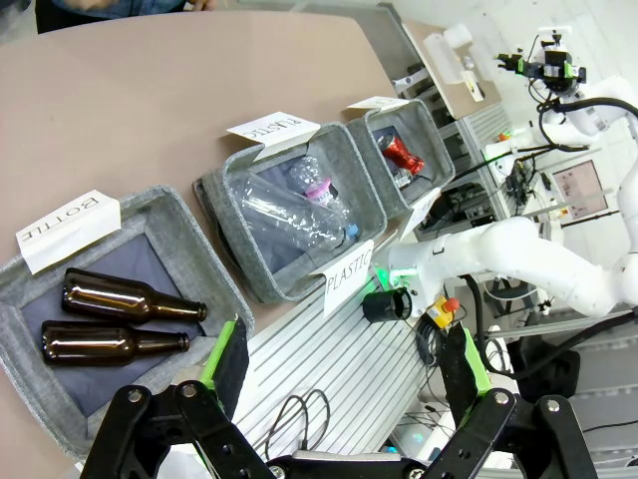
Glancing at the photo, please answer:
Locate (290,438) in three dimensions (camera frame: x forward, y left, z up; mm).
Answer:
(523, 57, -287)

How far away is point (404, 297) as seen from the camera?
26.96 inches

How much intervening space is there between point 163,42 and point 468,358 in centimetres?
60.6

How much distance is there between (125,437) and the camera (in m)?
0.073

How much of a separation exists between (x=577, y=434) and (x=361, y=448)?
616mm

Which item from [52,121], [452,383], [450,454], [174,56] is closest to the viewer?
[450,454]

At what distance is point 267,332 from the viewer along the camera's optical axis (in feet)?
1.814

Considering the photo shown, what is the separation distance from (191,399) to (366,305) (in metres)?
0.625

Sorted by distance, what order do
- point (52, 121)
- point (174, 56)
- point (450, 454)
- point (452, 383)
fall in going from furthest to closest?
point (174, 56), point (52, 121), point (452, 383), point (450, 454)

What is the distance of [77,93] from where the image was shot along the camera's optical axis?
0.352m

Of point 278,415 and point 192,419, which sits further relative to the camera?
point 278,415

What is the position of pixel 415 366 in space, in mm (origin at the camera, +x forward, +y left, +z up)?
(770, -200, -244)

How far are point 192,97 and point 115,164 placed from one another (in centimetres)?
17.6

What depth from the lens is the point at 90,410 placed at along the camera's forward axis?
1.087 feet

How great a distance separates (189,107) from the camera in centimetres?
48.0

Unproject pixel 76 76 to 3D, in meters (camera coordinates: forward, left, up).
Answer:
(0.351, 0.330, 0.240)

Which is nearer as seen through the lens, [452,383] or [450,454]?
[450,454]

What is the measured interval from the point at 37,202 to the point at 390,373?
679 mm

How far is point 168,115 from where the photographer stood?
451 mm

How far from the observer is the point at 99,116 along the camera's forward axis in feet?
1.224

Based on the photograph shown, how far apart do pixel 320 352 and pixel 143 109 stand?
0.482 meters

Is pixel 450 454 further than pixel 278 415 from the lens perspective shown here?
No

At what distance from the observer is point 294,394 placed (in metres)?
0.555
